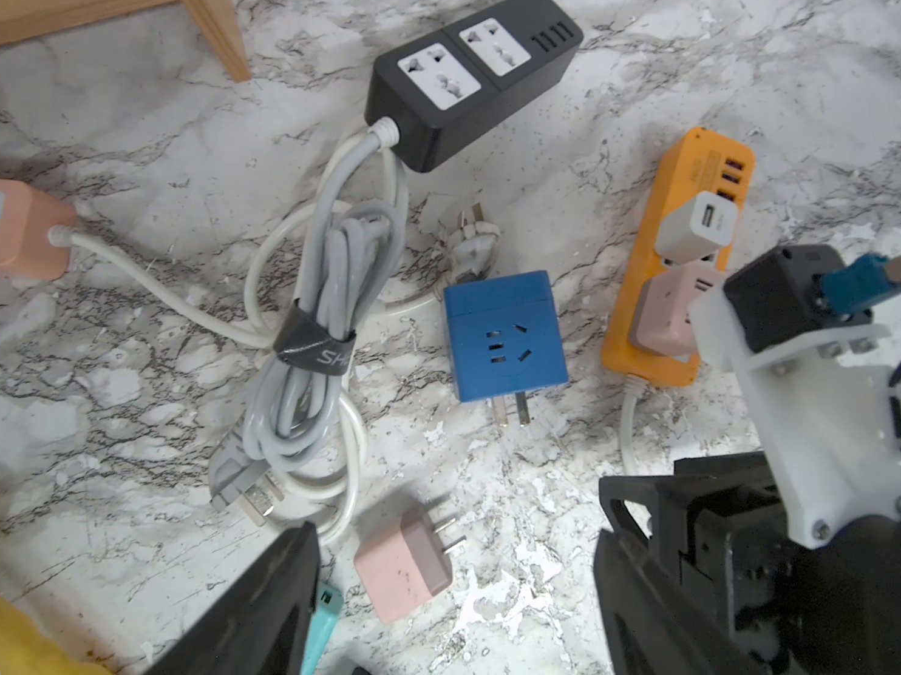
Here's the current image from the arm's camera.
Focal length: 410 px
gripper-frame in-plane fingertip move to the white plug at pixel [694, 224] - Aligning the claw with the white plug at pixel [694, 224] in the end effector's frame takes 14 centimeters right and 3 centimeters up.
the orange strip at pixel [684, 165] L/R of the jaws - Right.
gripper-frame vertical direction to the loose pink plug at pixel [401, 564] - Move down.
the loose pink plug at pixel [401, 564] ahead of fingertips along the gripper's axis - 9 centimeters.
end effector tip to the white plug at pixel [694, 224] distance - 22 centimeters.
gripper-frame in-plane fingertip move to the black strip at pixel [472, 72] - Go 1 centimeter to the right and 10 centimeters up.
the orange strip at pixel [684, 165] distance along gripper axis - 22 centimeters.
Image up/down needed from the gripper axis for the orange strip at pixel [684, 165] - Up.
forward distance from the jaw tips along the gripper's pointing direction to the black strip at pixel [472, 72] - 20 centimeters.
